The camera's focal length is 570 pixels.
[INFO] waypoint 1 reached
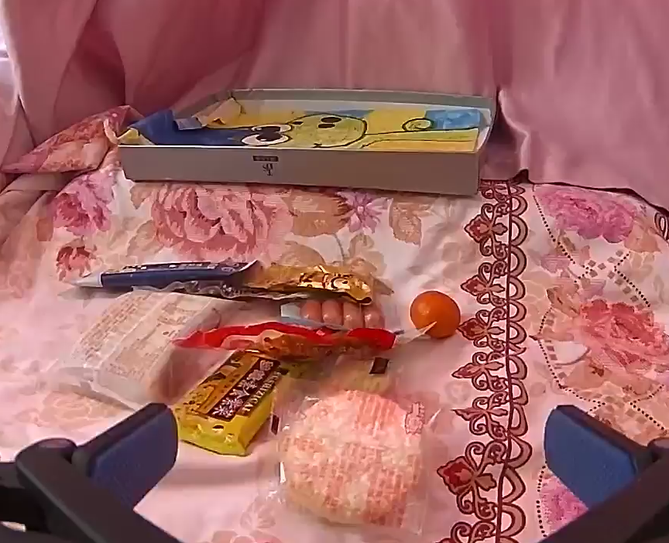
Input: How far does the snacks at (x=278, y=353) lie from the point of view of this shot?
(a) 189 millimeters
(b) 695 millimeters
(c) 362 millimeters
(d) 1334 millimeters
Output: (c) 362 millimeters
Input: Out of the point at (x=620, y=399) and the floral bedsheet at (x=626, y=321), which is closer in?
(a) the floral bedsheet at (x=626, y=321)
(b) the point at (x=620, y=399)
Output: (b) the point at (x=620, y=399)
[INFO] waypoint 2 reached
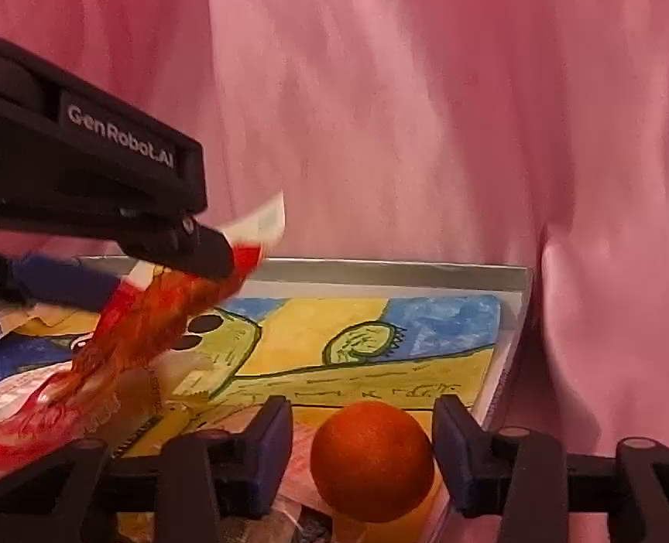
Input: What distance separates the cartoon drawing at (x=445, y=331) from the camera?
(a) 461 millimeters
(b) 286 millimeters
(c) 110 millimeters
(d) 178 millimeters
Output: (b) 286 millimeters
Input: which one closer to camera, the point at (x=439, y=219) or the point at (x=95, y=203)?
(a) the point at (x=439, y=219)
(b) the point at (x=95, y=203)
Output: (b) the point at (x=95, y=203)
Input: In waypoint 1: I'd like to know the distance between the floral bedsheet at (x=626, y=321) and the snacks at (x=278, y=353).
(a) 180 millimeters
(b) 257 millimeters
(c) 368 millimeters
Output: (b) 257 millimeters
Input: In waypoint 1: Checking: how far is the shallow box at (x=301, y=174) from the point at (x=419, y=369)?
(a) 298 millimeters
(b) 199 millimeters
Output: (b) 199 millimeters
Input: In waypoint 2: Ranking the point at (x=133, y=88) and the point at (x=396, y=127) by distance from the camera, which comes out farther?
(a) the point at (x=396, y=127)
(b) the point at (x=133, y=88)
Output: (b) the point at (x=133, y=88)
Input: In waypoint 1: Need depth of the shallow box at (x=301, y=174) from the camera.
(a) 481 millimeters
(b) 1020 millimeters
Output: (a) 481 millimeters
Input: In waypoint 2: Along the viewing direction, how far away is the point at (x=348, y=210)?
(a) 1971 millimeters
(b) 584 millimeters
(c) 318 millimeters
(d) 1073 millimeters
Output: (c) 318 millimeters
